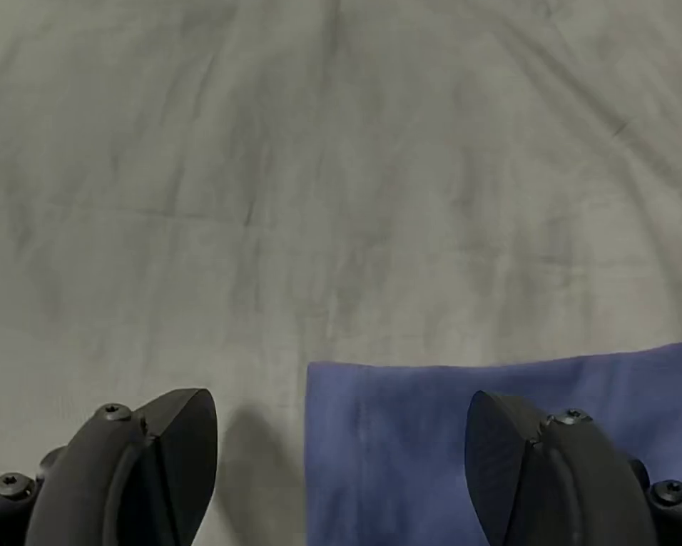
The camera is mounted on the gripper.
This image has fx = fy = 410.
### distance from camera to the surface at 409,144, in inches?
Relative to the camera, the surface at 409,144 sits at a depth of 6.3 in.

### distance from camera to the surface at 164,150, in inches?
Relative to the camera, the surface at 164,150 sits at a depth of 6.3 in.

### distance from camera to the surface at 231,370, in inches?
Relative to the camera, the surface at 231,370 sits at a depth of 5.1 in.

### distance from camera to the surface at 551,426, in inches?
Relative to the camera, the surface at 551,426 sits at a depth of 3.3 in.

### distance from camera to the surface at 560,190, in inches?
Relative to the camera, the surface at 560,190 sits at a depth of 6.0 in.

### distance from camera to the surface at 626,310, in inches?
Relative to the camera, the surface at 626,310 sits at a depth of 5.3 in.

